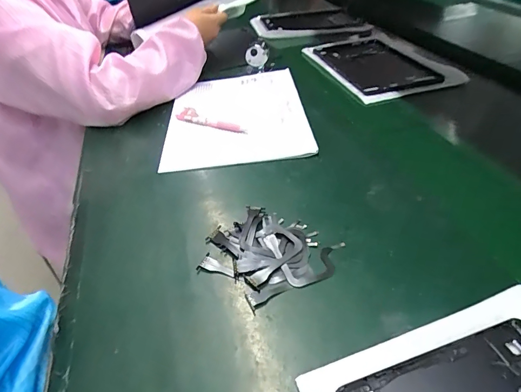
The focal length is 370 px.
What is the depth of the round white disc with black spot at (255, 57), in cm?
74.5
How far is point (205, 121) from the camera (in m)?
0.567
